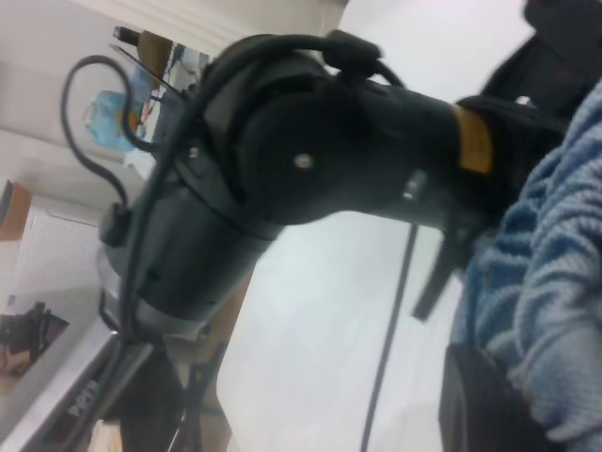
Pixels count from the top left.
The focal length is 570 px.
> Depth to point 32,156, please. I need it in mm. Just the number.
3117
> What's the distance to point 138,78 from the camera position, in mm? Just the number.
2826
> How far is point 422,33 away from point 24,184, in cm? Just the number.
303.1
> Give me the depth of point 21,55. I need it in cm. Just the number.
290.0
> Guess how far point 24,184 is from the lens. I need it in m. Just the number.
3.159
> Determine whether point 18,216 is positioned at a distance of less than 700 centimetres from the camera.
Yes.
